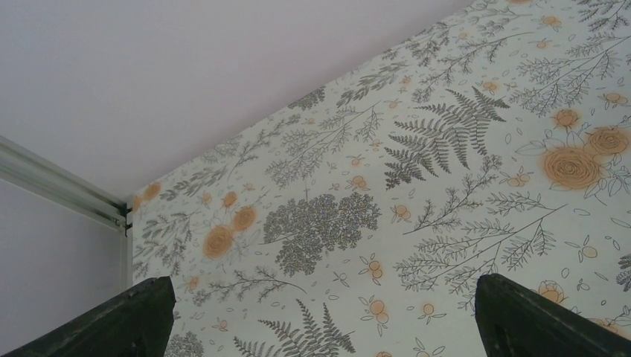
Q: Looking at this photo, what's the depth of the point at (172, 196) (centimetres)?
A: 44.2 cm
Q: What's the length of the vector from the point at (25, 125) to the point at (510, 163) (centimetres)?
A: 53.0 cm
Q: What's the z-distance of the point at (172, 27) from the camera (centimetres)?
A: 35.2 cm
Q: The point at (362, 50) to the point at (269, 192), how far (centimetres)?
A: 23.7 cm
